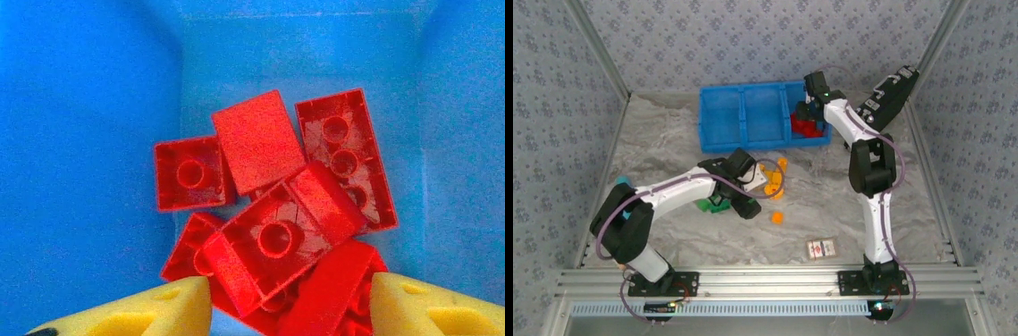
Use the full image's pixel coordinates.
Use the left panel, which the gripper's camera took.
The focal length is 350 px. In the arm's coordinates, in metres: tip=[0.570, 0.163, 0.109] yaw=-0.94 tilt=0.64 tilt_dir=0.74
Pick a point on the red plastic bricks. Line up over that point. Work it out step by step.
Red plastic bricks: pixel (269, 213)
Spot straight below the gripper: (298, 274)
Gap right in the picture ≈ -0.010 m
Gap up in the picture ≈ 0.021 m
Picture right, in the arm's axes = (cos(yaw), sin(yaw)) = (cos(-0.94), sin(-0.94)) = (0.590, -0.808)
Picture up, in the arm's axes = (-sin(yaw), cos(yaw)) = (0.808, 0.590)
Move = gap right × picture right + gap up × picture up = -0.010 × (0.590, -0.808) + 0.021 × (0.808, 0.590) = (0.011, 0.020) m
Goal = tip + move = (0.570, 0.163) + (0.011, 0.020) = (0.581, 0.183) m
Distance to move = √(0.011² + 0.020²) = 0.023 m
Lined up already (within 0.02 m)? 0.023 ≥ 0.02, so no
